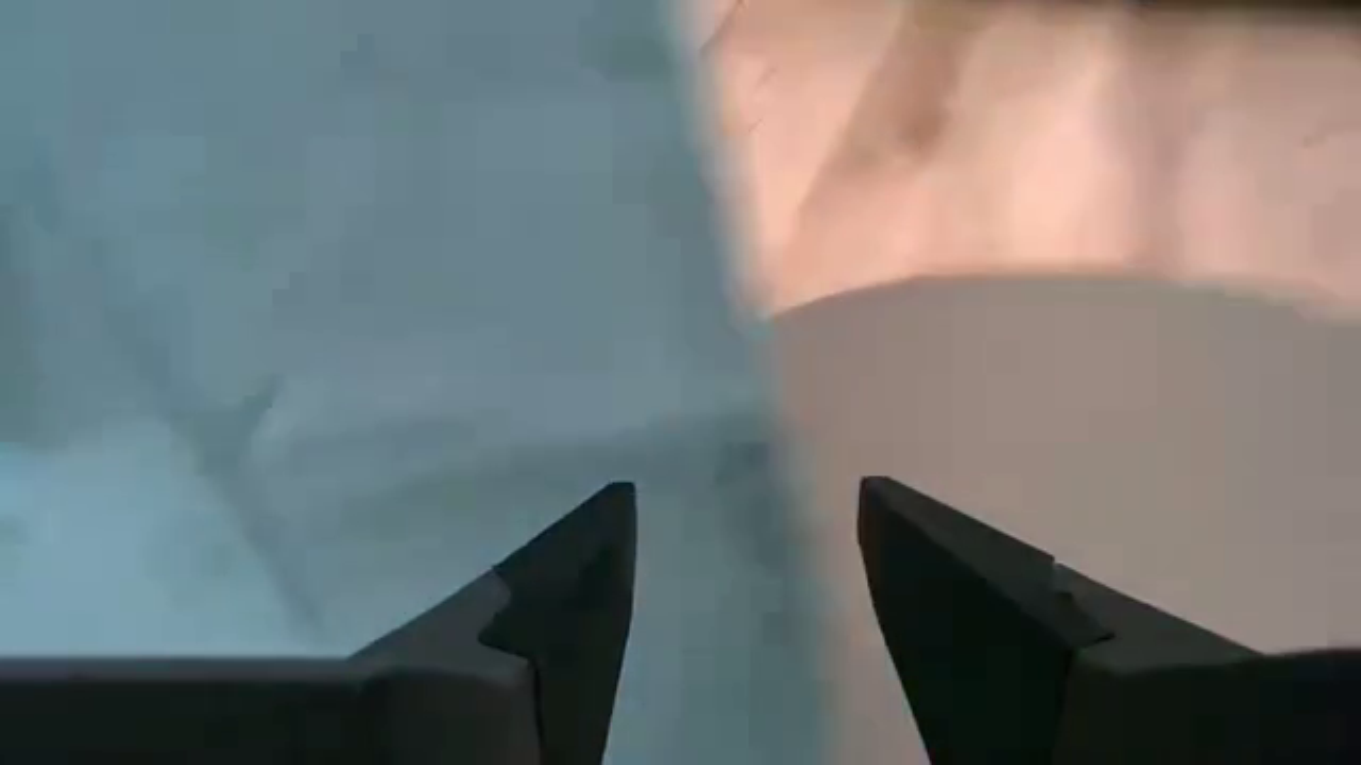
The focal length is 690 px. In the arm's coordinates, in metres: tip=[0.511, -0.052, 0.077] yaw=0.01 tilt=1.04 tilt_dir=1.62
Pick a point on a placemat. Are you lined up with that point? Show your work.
Placemat: pixel (1064, 404)
Spot straight below the gripper: (745, 668)
Offset right in the picture ~ 0.102 m
Offset up in the picture ~ 0.076 m
Picture right, in the arm's axes = (cos(yaw), sin(yaw)) = (cos(0.01), sin(0.01)) = (1.000, 0.010)
Picture up, in the arm's axes = (-sin(yaw), cos(yaw)) = (-0.010, 1.000)
Move = offset right * picture right + offset up * picture up = 0.102 * (1.000, 0.010) + 0.076 * (-0.010, 1.000) = (0.101, 0.077) m
Goal = tip + move = (0.511, -0.052) + (0.101, 0.077) = (0.612, 0.025) m
Distance to move = sqrt(0.101**2 + 0.077**2) = 0.127 m
Lined up (within 0.02 m)? 0.127 >= 0.02, so no
